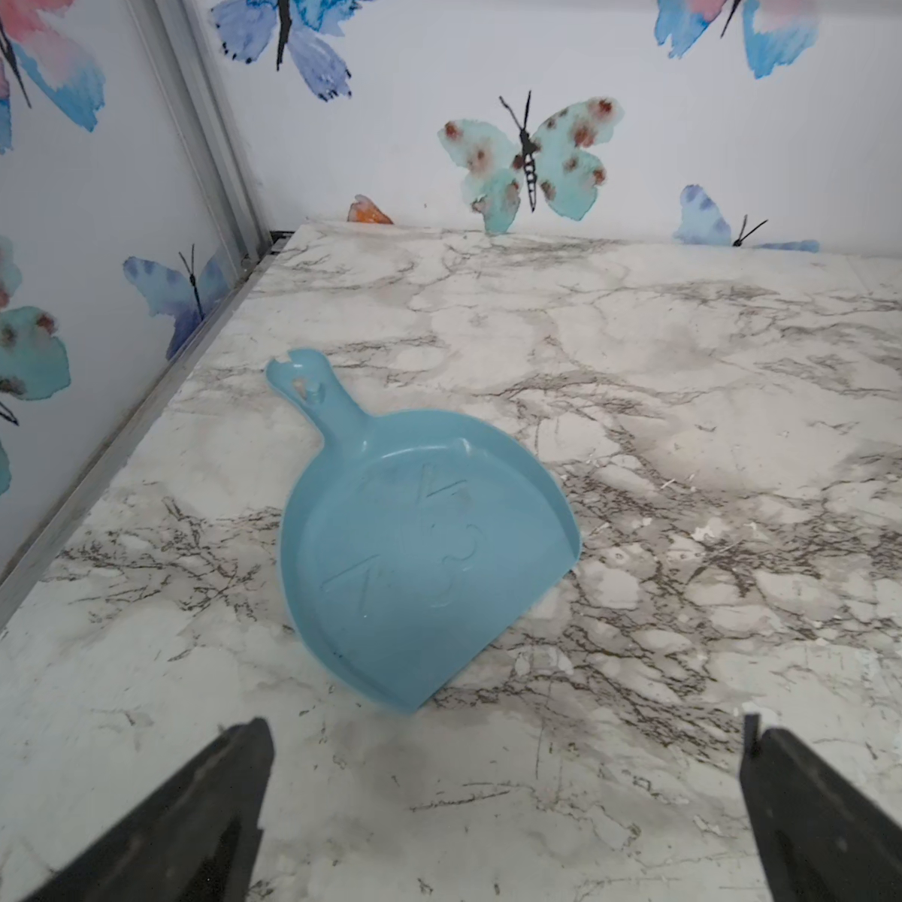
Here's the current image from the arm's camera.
how far forward must the claw go to be level with the blue dish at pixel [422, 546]
Approx. 15.4 cm

For the blue dish, what's the left/right correction for the gripper?
Left: 4.1 cm

